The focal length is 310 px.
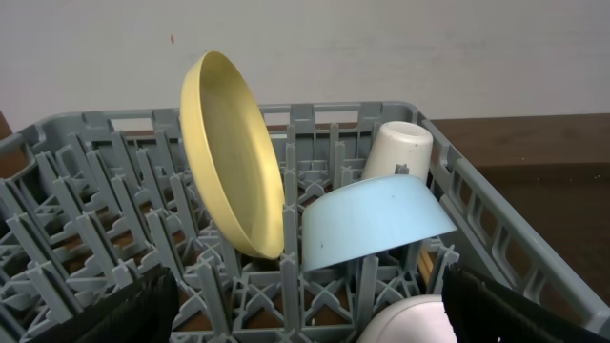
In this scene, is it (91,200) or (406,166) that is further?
(91,200)

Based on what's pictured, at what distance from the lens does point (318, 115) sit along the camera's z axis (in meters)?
0.434

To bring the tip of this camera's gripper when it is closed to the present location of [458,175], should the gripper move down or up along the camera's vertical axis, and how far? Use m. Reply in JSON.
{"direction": "up", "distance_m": 0.030}

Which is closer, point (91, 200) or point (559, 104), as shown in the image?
point (91, 200)

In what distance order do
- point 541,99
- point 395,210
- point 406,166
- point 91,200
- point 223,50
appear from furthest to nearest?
point 541,99 → point 223,50 → point 91,200 → point 406,166 → point 395,210

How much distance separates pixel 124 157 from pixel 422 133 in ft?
1.176

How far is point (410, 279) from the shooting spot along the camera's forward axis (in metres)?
0.276

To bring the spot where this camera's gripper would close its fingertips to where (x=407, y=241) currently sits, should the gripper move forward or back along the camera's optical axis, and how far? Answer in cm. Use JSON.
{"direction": "forward", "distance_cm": 8.6}

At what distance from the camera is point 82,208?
1.017 feet

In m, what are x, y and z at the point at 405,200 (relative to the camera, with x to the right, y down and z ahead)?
(0.063, 0.018, 0.197)

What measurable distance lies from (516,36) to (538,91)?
5.18 inches

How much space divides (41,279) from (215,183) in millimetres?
136

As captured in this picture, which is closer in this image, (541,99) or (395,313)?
(395,313)

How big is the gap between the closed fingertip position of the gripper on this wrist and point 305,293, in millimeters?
189

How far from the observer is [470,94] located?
0.603 metres

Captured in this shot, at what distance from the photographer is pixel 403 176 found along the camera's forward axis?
8.32 inches

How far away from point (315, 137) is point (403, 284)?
0.236 metres

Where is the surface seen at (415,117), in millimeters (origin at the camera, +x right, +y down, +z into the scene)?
(137, -69, 391)

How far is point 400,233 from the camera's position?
0.183 metres

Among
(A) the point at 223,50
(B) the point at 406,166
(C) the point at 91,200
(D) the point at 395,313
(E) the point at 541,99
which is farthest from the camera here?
(E) the point at 541,99

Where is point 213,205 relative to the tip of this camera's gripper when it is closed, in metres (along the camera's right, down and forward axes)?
(-0.058, -0.013, 0.100)

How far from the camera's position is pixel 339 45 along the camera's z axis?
544 millimetres

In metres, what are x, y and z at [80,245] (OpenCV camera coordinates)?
(-0.235, 0.076, 0.318)

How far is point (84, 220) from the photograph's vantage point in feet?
0.776

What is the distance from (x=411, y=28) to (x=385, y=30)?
0.045 meters

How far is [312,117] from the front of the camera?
425 mm

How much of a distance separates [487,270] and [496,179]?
0.780ft
